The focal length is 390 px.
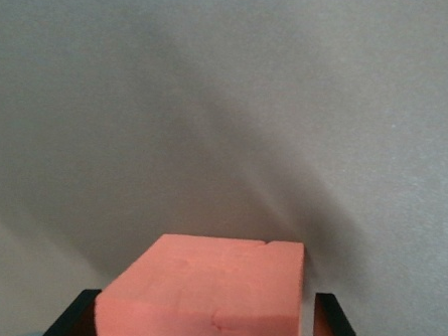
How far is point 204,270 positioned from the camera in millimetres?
132

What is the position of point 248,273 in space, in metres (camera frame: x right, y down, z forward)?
(0.008, 0.035, 0.131)

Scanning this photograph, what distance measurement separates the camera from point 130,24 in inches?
6.30

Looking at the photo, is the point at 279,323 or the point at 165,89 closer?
the point at 279,323

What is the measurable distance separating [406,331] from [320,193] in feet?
0.216

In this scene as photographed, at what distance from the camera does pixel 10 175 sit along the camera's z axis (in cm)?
18.4

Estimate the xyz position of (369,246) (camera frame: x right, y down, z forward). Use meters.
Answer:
(0.058, 0.031, 0.152)

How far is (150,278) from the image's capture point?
127mm

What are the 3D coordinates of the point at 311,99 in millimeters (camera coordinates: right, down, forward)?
(34, -26, 149)

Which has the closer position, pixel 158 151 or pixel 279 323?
pixel 279 323

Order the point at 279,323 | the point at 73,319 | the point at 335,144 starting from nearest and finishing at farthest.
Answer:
1. the point at 279,323
2. the point at 73,319
3. the point at 335,144

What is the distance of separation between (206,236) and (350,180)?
63mm

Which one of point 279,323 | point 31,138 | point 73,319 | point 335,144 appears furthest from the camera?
point 31,138

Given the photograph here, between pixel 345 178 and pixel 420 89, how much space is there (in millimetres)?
42

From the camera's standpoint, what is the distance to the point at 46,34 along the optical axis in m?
0.169

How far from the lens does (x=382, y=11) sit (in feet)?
0.454

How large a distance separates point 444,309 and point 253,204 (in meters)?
0.085

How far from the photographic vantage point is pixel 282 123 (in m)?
0.152

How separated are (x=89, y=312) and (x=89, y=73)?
0.317 ft

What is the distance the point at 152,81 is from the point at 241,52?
0.126ft

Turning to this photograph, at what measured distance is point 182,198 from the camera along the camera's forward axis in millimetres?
166

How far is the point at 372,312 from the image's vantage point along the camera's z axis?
0.155 m
